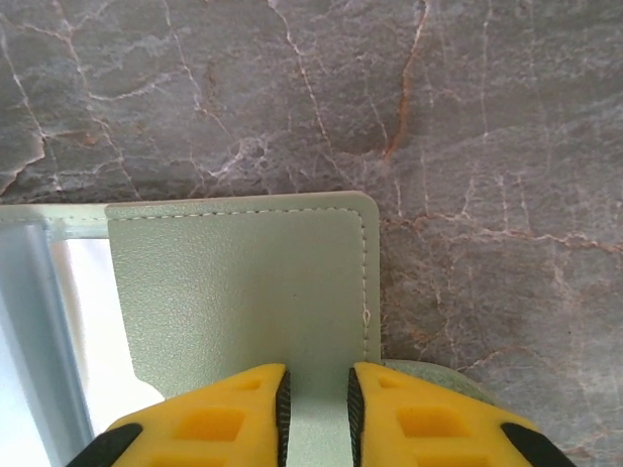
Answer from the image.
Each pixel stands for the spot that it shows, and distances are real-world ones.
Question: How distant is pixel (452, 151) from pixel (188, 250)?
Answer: Just about 0.062 m.

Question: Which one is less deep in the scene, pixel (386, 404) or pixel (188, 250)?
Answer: Pixel (386, 404), by the look of it.

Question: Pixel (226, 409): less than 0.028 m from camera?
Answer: No

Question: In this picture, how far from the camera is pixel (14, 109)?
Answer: I'd say 0.087 m.

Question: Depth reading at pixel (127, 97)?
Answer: That's 0.085 m.

